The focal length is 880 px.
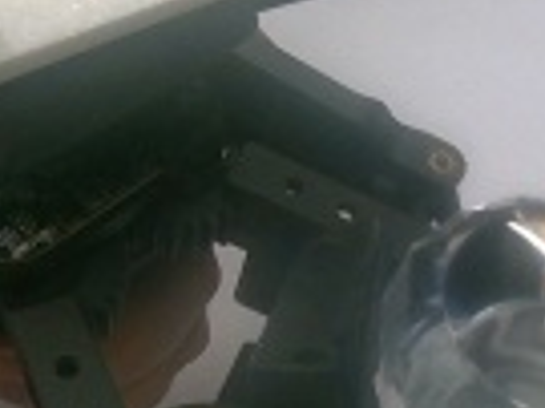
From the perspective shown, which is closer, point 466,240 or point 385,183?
point 466,240

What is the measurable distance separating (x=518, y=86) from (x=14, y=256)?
0.28 meters

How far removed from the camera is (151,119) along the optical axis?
153 mm

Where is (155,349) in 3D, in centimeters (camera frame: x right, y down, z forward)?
(-2.1, 2.8, 17.5)

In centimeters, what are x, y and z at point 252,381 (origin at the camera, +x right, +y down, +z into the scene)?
(-0.1, 1.6, 7.8)

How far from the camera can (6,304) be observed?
139mm

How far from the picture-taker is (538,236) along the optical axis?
0.09m

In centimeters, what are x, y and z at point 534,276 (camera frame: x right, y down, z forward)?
(2.6, 0.7, 8.4)

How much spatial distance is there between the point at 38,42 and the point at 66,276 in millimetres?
54

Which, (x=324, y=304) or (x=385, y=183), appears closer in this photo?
(x=324, y=304)

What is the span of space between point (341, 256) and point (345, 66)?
32.7 cm

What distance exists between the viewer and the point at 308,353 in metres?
0.08

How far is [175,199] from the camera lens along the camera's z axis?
15.4cm

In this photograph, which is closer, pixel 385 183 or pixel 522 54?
pixel 385 183

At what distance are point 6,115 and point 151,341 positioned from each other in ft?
0.18

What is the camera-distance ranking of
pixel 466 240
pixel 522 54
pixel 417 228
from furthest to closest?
pixel 522 54 > pixel 417 228 > pixel 466 240

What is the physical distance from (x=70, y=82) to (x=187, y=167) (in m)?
0.02

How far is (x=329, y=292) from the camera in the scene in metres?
0.09

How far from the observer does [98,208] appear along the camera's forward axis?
0.468ft

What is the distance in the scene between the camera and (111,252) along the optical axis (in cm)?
14.8

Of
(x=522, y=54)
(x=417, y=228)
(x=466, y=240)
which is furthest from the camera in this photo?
(x=522, y=54)

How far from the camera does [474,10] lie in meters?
0.44

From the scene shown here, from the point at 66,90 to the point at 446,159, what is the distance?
67 mm
